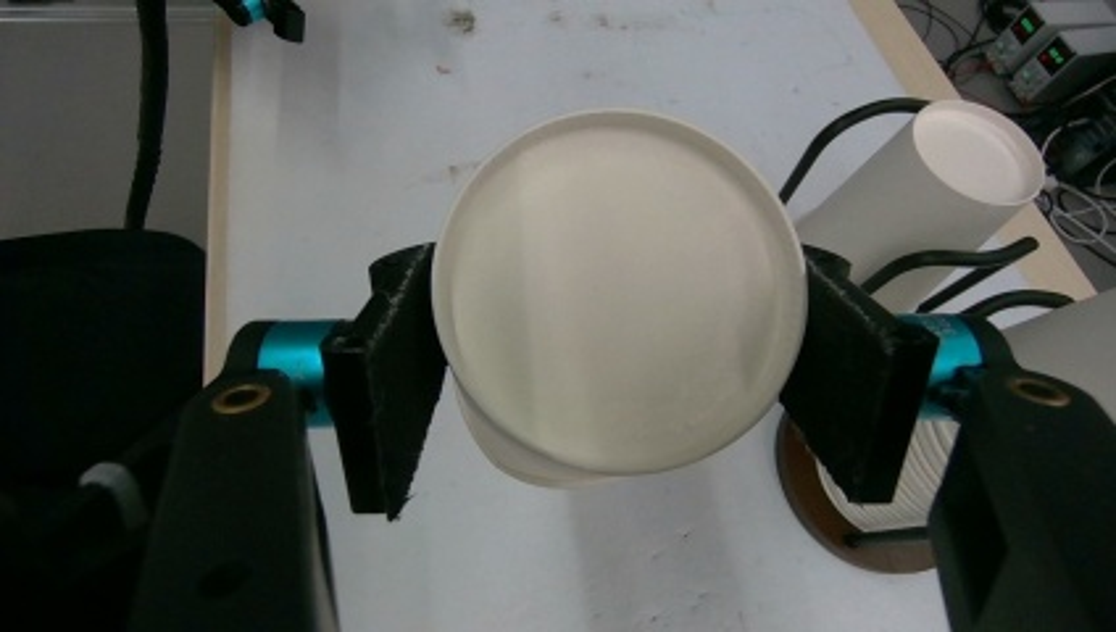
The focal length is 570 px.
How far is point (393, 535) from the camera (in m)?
0.280
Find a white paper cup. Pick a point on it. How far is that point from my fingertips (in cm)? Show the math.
Where the fingertips would meet: at (602, 348), depth ≈ 11.2 cm
White paper cup: at (951, 177), depth ≈ 21.7 cm
Forward = object depth - fingertip depth = 21.7 - 11.2 = 10.5 cm
Right of the fingertips ≈ 14.2 cm
Down from the fingertips ≈ -5.9 cm
Total distance = √(forward² + right² + down²) = √(10.5² + 14.2² + (-5.9)²) = 18.6 cm
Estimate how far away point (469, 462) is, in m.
0.298
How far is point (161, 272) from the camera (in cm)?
49.8
